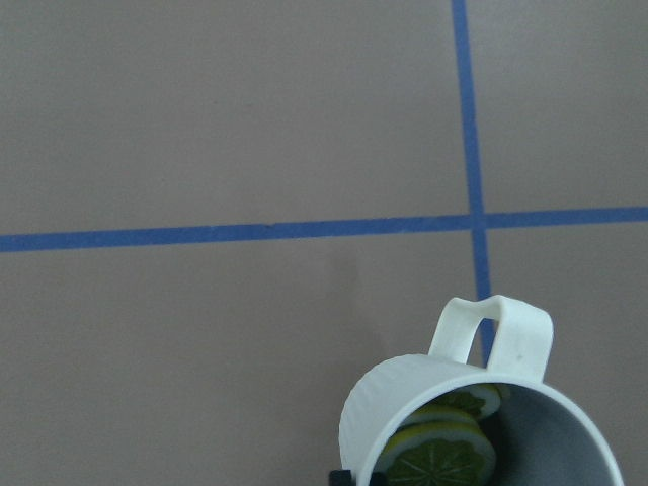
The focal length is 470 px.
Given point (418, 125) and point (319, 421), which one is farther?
point (418, 125)

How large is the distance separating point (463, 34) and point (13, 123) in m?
0.310

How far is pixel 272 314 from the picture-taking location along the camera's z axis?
301 millimetres

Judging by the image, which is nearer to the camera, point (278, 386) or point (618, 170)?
point (278, 386)

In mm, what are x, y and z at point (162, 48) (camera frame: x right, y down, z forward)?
(-108, -132, 314)

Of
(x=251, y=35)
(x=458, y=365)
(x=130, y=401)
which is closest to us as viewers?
(x=458, y=365)

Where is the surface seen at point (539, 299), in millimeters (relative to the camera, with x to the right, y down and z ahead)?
(146, 36, 321)

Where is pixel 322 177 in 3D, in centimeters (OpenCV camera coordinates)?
(-0.1, -4.6, 31.6)

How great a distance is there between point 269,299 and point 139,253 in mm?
87

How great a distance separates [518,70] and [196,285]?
273 mm

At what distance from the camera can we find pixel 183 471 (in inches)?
11.19

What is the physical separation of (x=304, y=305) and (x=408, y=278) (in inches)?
2.82

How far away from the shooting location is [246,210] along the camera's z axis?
12.09 inches

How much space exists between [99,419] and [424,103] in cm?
29.4

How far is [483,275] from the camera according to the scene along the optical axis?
1.048 ft

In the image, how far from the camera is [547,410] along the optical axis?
0.179m

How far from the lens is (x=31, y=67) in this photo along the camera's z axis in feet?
0.992

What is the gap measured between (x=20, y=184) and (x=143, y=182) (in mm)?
74

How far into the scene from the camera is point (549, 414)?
0.586 ft

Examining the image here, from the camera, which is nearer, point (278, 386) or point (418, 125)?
point (278, 386)

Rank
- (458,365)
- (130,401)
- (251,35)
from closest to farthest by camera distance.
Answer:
(458,365) < (130,401) < (251,35)

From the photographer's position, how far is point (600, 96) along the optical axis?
0.346 m

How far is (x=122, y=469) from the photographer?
281mm
